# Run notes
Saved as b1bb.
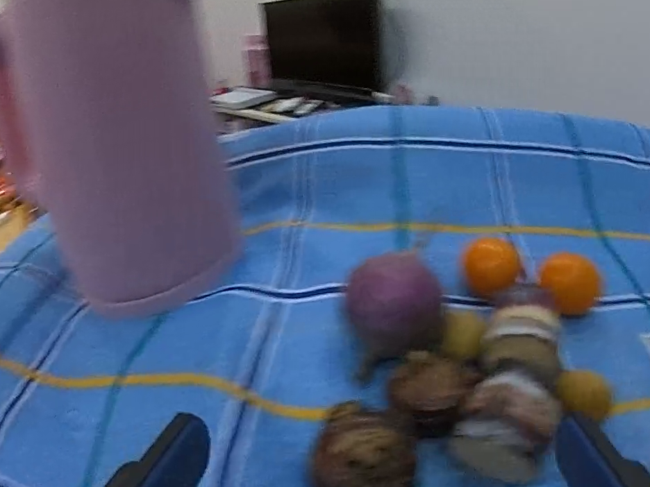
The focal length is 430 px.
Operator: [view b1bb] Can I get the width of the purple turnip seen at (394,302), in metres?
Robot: ~0.042 m.
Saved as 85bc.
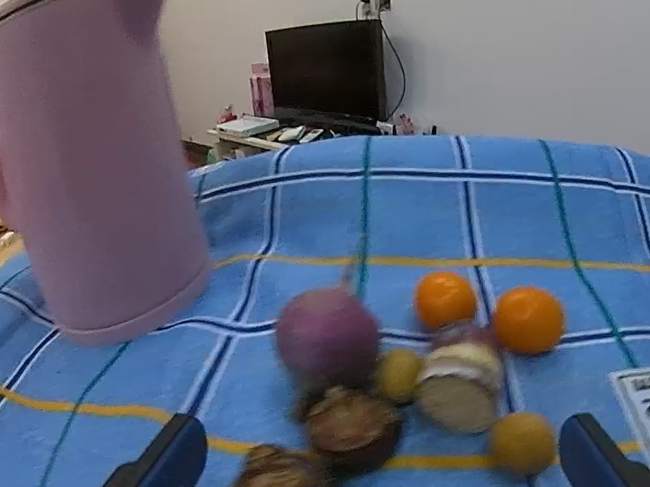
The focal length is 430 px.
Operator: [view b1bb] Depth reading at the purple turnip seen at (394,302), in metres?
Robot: ~0.181 m.
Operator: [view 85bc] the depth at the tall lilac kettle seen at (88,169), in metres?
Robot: ~0.190 m.
